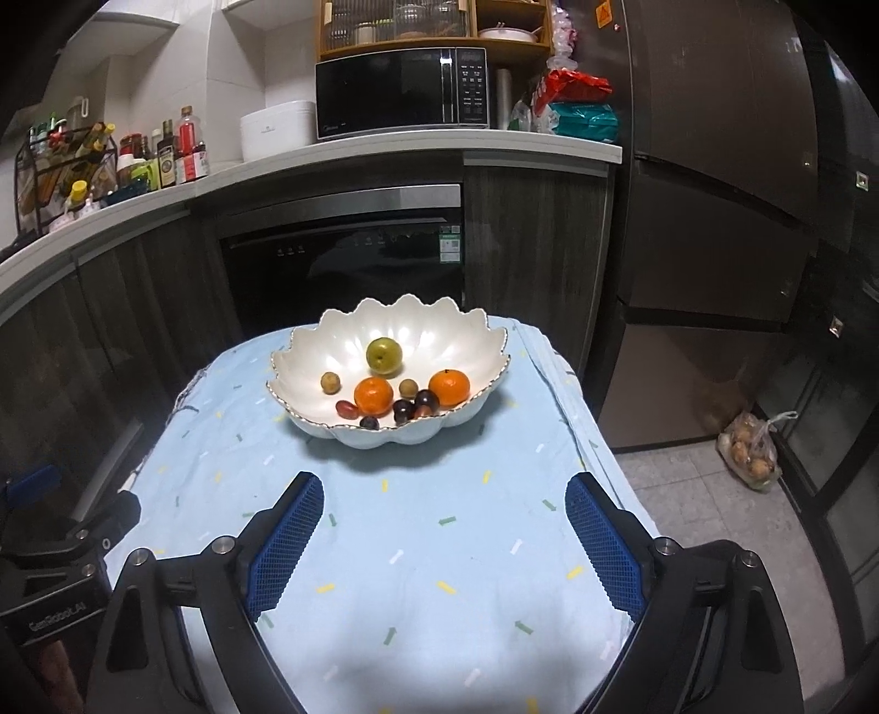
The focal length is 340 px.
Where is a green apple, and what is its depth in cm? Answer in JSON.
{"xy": [383, 356], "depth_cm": 41.9}
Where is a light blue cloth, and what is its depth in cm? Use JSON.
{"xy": [429, 528], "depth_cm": 26.8}
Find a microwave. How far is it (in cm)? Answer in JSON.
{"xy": [401, 91], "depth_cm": 60.6}
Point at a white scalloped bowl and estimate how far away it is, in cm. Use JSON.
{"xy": [467, 335], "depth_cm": 45.3}
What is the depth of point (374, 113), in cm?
64.0
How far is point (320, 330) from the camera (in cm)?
45.5
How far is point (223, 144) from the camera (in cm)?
64.6
